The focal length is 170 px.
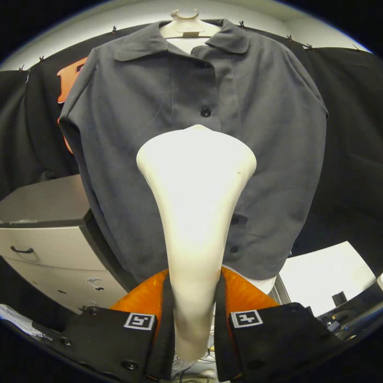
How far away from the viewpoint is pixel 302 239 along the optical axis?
3.867 ft

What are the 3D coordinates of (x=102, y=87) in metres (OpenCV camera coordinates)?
(-0.138, -0.189, 0.198)

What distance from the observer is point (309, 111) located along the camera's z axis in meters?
0.222

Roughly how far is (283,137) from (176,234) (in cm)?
25.3

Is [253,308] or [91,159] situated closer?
[253,308]

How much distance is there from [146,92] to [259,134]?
19.1 centimetres

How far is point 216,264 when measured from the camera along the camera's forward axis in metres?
0.115

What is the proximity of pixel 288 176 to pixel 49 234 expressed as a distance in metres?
0.489

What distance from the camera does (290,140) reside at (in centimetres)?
25.2

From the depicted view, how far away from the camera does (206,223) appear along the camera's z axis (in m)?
0.119

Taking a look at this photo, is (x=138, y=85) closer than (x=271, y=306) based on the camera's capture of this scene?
No

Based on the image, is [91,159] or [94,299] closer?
[91,159]

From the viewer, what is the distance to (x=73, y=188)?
0.401m

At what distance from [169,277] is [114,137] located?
22.9cm

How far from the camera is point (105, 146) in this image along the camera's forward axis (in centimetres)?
23.4

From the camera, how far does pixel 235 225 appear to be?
299mm

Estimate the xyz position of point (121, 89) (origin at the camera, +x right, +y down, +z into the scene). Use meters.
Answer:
(-0.107, -0.181, 0.208)
